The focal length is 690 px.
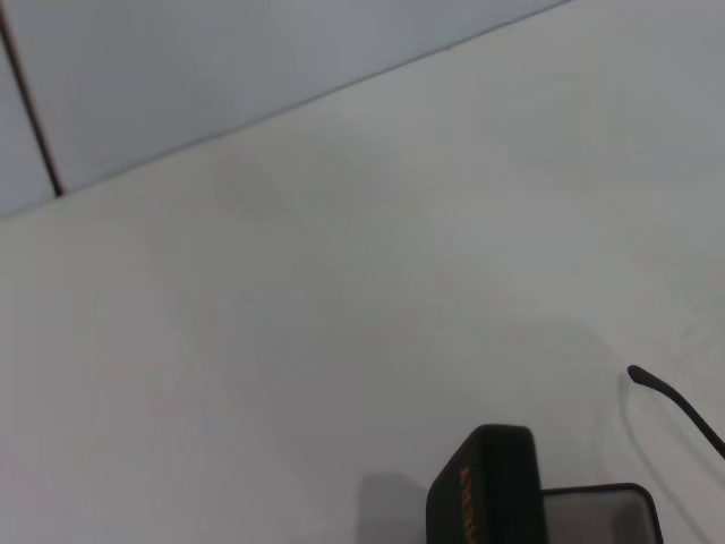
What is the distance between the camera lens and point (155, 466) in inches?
16.47

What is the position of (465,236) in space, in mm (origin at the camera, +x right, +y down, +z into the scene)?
(81, -29, 507)

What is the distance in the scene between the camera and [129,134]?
1.695 ft

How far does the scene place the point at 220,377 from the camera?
449mm

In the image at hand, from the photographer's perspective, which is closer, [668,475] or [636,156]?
[668,475]

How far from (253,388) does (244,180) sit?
6.88 inches

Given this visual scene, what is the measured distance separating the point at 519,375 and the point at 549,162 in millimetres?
188

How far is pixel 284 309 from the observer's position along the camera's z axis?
47.5 centimetres

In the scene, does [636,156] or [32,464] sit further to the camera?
[636,156]

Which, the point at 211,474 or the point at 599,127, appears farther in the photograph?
the point at 599,127

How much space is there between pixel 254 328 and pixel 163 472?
10.7 centimetres

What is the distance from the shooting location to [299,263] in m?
0.49

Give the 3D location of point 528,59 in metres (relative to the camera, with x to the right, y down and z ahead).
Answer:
(0.152, -0.189, 0.610)

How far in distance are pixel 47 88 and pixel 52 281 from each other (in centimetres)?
13.1

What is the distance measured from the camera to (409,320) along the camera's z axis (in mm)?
470

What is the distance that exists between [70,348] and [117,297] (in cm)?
4.5

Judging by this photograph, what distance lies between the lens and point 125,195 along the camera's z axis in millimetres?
529

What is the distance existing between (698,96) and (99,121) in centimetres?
48.1

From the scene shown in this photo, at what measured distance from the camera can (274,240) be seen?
0.51 meters

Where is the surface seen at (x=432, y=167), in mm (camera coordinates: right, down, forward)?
(61, -85, 543)

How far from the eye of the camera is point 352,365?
0.45 meters
